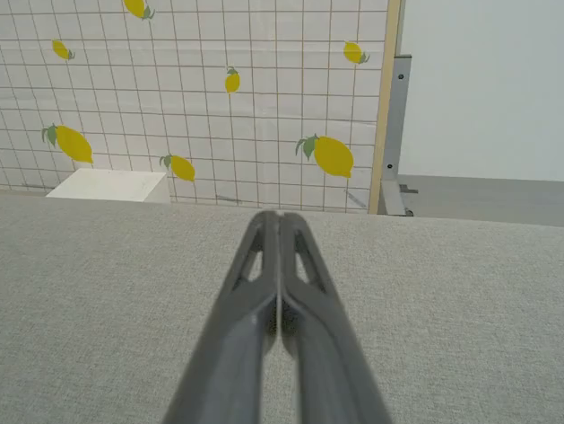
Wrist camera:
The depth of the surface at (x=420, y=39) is 935 millimeters.
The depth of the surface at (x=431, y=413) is 237 millimeters.
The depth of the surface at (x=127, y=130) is 954 millimeters.
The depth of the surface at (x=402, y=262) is 356 millimeters.
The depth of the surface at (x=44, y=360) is 270 millimeters.
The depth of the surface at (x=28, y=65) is 902 millimeters.
